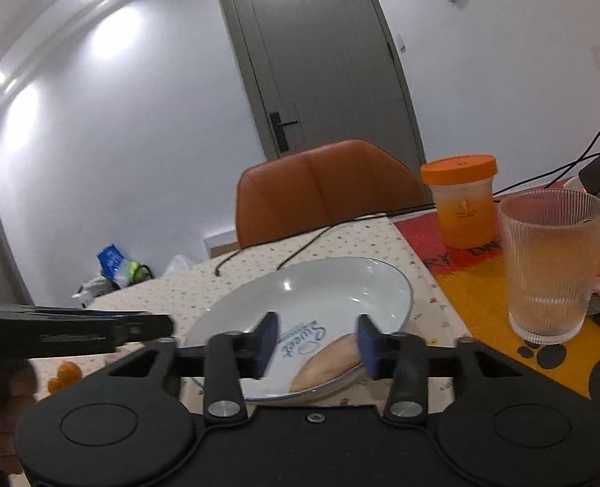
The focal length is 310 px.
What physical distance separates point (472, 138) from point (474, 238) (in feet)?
3.04

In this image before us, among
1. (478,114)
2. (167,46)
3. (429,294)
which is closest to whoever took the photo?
(429,294)

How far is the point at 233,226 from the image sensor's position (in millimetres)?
1860

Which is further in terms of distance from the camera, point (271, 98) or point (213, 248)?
point (213, 248)

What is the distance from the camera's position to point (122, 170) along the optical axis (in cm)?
177.2

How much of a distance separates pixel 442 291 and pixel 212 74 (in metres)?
1.79

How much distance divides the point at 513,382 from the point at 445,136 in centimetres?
148.5

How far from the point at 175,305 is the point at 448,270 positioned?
0.40 m

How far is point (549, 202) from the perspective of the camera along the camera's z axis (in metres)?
0.19

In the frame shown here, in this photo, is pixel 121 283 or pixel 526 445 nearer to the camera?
pixel 526 445

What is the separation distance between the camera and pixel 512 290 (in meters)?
0.19

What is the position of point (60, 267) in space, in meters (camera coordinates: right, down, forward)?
(-2.020, 0.190, 2.025)

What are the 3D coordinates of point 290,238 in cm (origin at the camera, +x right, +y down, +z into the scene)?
(-2.0, -0.9, 61.1)

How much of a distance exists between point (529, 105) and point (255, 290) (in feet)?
2.79

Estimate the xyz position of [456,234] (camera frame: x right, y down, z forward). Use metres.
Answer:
(0.198, -0.012, 0.360)

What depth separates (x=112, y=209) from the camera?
1.85m

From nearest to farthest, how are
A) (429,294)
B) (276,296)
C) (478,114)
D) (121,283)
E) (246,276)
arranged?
1. (429,294)
2. (276,296)
3. (246,276)
4. (478,114)
5. (121,283)

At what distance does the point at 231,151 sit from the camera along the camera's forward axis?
67.92 inches

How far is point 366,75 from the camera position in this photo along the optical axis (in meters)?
1.54

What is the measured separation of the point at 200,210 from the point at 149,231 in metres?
0.41

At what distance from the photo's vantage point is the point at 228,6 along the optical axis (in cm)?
142.6

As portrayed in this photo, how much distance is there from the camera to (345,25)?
57.20 inches

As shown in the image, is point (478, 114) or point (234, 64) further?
point (234, 64)
